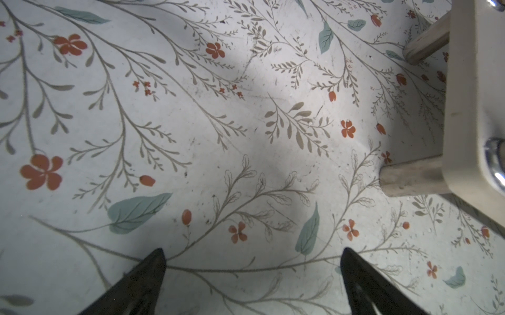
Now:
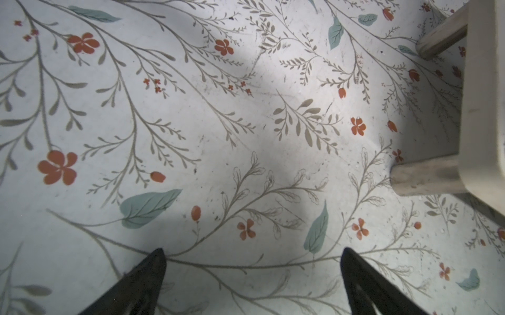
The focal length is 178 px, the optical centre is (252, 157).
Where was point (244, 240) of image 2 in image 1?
[235, 243]
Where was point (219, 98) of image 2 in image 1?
[210, 100]
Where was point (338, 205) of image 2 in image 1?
[329, 207]
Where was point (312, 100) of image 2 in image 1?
[302, 103]
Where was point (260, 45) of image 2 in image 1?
[252, 48]
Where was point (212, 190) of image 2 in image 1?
[203, 194]
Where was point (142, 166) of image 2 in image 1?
[131, 170]
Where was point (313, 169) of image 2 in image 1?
[304, 172]
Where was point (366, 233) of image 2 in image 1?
[356, 234]
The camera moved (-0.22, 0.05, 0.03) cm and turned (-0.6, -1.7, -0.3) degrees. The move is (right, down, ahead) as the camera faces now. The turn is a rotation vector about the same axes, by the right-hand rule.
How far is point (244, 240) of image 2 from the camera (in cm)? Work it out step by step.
Same point in image 1: (235, 243)
Lens distortion: small, but non-square pixels can throw off triangulation
Depth ≈ 11.2 cm
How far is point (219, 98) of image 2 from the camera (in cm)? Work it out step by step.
Same point in image 1: (210, 100)
Lens distortion: small
Without the rotation = (210, 100) rotated by (0.6, 1.7, 0.3) degrees = (216, 98)
Disparity in x = 216 - 219 = -3 px, too small to triangulate
Depth ≈ 12.9 cm
